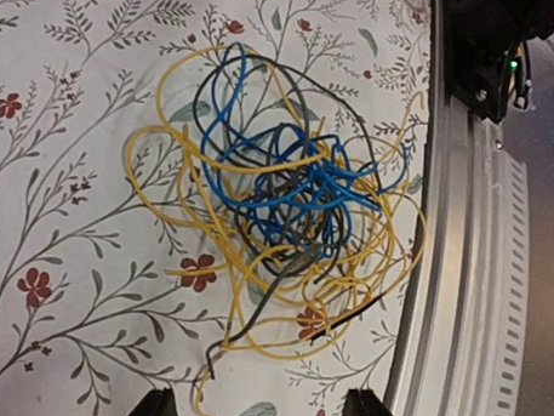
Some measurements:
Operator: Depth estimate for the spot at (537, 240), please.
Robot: 32.2cm
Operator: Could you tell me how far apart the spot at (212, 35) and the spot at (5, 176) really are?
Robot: 14.3cm
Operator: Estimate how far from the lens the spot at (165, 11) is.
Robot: 22.2cm
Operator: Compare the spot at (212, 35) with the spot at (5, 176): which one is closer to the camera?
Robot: The spot at (5, 176)
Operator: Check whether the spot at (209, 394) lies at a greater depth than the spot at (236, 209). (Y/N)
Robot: N
